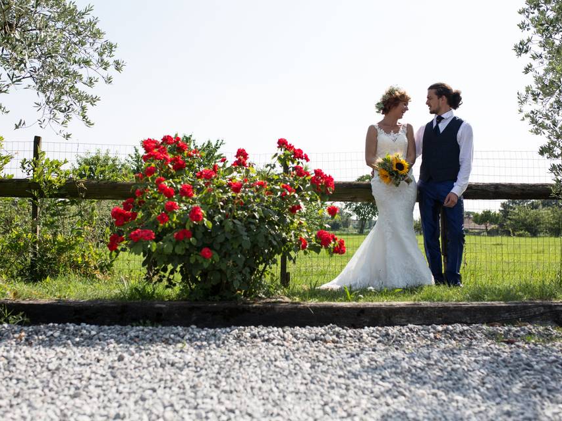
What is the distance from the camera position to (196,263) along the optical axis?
4150 millimetres

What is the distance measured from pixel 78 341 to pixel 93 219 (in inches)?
111

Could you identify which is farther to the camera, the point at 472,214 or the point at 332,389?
the point at 472,214

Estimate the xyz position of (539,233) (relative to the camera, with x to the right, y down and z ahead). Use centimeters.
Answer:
(387, 35, 813)

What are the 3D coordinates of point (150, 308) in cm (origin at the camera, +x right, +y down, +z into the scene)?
(-100, 76, 416)

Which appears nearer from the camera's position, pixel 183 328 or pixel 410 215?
pixel 183 328

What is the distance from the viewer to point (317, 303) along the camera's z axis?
4243 mm

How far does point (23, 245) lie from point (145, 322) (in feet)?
8.93

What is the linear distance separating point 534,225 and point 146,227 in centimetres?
628

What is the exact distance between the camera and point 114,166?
6359 millimetres

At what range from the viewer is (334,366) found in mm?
3216

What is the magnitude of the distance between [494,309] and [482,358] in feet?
3.14

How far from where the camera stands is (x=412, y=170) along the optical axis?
19.6 feet

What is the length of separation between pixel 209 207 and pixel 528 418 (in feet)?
8.34

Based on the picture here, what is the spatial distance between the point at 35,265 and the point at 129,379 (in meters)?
3.69

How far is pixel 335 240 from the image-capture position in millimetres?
4608

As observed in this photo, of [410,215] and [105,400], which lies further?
[410,215]

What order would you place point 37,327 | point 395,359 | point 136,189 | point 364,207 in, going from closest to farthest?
point 395,359 → point 37,327 → point 136,189 → point 364,207

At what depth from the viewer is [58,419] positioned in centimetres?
246

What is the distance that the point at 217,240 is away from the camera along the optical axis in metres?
4.04

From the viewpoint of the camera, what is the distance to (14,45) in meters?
4.93

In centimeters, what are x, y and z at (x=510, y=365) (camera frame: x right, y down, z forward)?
(139, 94, 328)

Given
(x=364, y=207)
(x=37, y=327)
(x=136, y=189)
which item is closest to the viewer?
(x=37, y=327)
